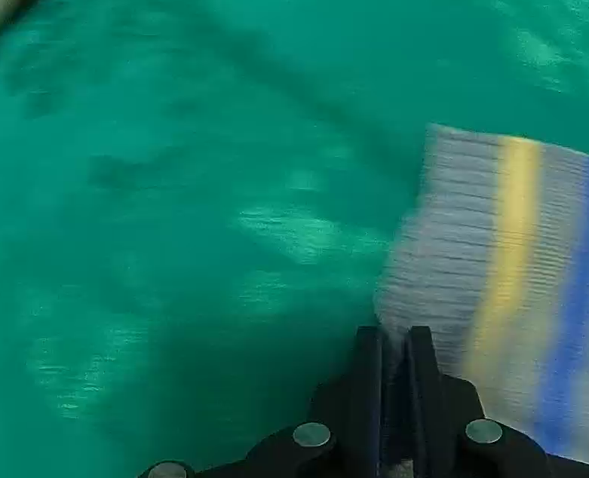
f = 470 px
Point (116, 234) has a depth from the camera of 111 millimetres.
Between point (554, 451) and point (50, 76), the more distant from the lens is point (50, 76).
The range from the camera to point (113, 62) is 129 millimetres.
Seen from the camera, point (45, 139) lies at a depth of 125 millimetres.
